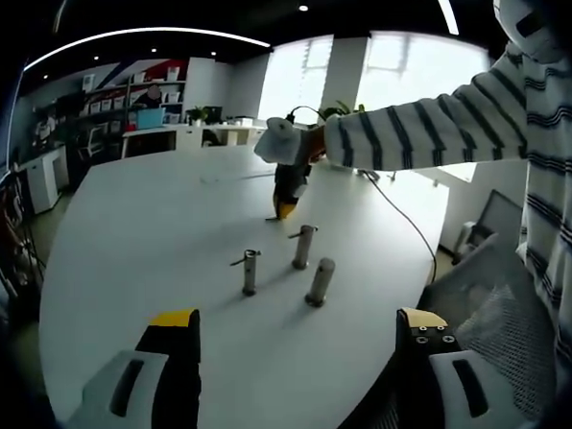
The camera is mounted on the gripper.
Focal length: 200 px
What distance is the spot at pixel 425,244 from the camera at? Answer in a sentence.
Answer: The spot at pixel 425,244 lies at roughly 0.419 meters from the camera.
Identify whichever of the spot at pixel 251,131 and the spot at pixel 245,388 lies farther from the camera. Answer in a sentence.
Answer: For the spot at pixel 251,131 versus the spot at pixel 245,388, the deeper object is the spot at pixel 251,131.
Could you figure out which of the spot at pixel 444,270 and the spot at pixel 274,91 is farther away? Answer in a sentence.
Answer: Comparing how far the spot at pixel 444,270 and the spot at pixel 274,91 are from the camera, the farther is the spot at pixel 274,91.
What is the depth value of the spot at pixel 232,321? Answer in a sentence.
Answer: The z-distance from the camera to the spot at pixel 232,321 is 0.197 meters.
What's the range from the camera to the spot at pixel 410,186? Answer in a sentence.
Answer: From the viewpoint of this photo, the spot at pixel 410,186 is 1.002 meters away.
